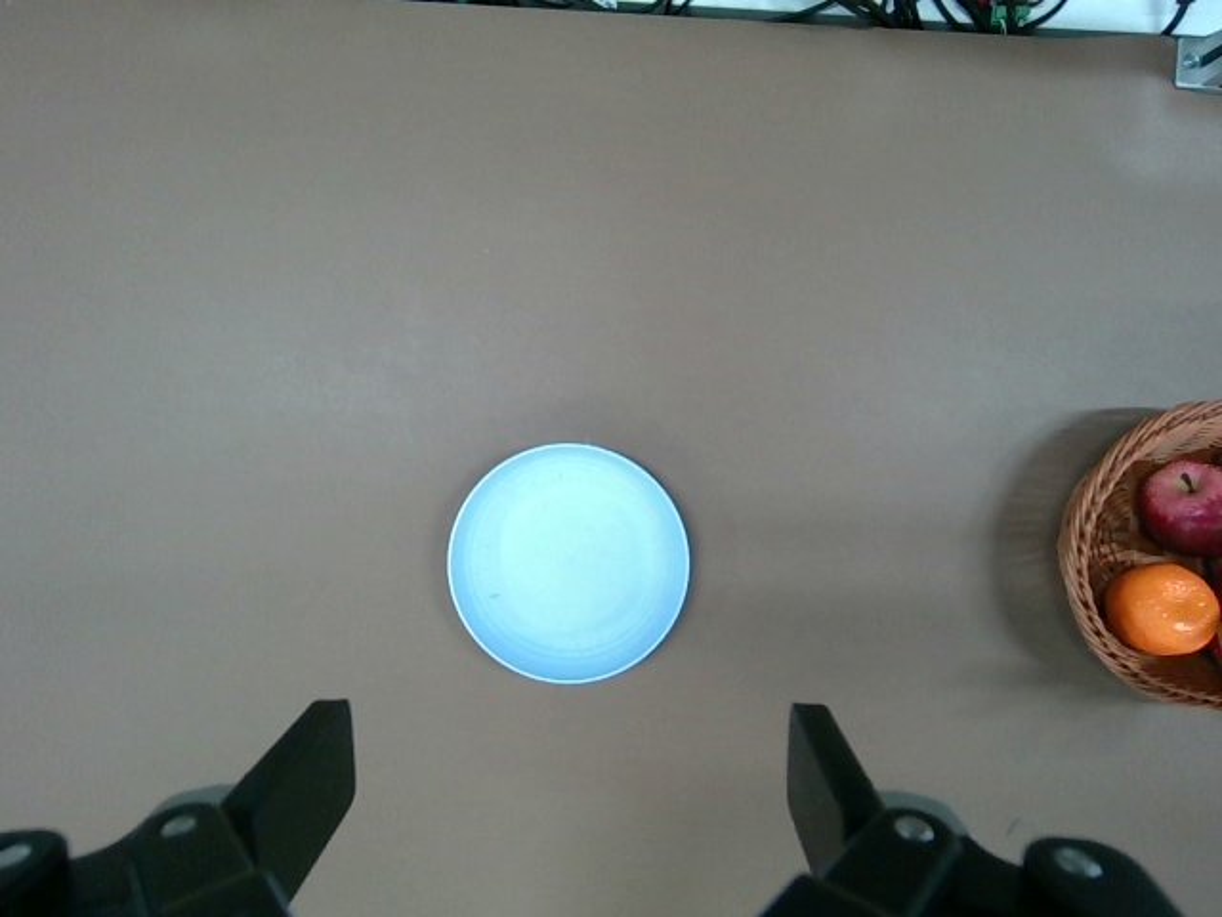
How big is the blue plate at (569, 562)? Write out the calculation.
Real size: about 20.2 cm
Opposite edges: (447, 564), (690, 564)
Size in the image = 690 - 447 = 243 px
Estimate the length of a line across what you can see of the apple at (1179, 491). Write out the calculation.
Real size: about 7.6 cm
Opposite edges: (1179, 457), (1179, 553)
Size in the image = 553 - 457 = 96 px
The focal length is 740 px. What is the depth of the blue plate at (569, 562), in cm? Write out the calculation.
Depth = focal length * real size / size in the image = 740 * 20.2 / 243 = 61.5 cm
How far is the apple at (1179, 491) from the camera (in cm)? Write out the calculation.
Depth = focal length * real size / size in the image = 740 * 7.6 / 96 = 58.6 cm
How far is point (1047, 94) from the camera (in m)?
0.627
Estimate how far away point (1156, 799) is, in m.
0.649
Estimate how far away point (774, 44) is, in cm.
62.4
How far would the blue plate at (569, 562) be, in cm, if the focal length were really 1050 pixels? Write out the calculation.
Depth = focal length * real size / size in the image = 1050 * 20.2 / 243 = 87.3 cm
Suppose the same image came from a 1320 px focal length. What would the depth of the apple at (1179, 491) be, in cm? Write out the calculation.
Depth = focal length * real size / size in the image = 1320 * 7.6 / 96 = 104.5 cm
